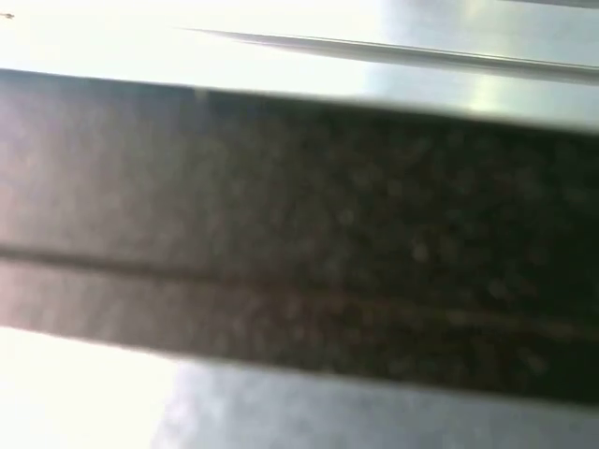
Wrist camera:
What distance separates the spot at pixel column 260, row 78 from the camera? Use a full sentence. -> The distance between the camera and the spot at pixel column 260, row 78 comes out to 190 mm.
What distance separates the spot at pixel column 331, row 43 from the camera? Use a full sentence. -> The distance between the camera and the spot at pixel column 331, row 43 comes out to 190 mm.
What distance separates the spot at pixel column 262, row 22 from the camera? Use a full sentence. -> The distance between the camera and the spot at pixel column 262, row 22 comes out to 192 mm.
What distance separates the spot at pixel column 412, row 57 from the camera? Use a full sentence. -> The distance between the camera and the spot at pixel column 412, row 57 comes out to 187 mm.
